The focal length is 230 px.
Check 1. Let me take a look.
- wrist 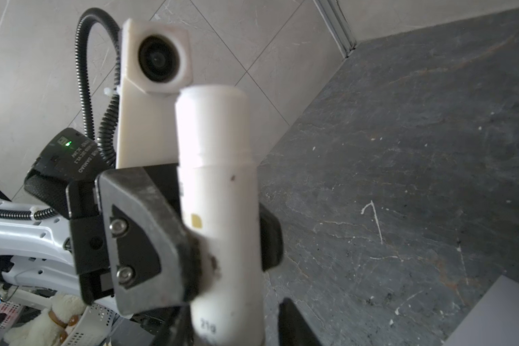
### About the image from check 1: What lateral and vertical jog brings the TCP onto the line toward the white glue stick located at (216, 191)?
0 cm left, 6 cm up

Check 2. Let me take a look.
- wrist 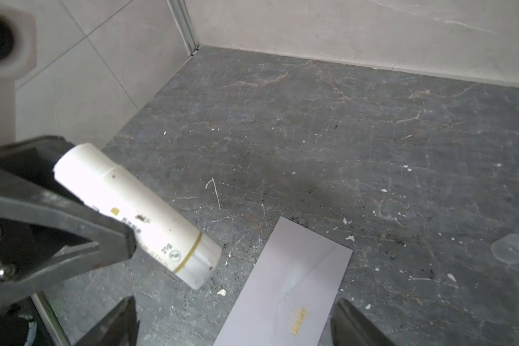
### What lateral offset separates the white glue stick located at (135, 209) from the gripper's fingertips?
5 cm left

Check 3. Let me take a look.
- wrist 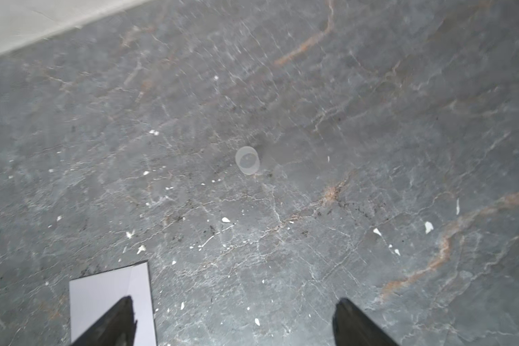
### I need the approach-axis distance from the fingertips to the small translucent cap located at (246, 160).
about 19 cm

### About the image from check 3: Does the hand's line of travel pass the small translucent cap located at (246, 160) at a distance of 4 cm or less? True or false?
true

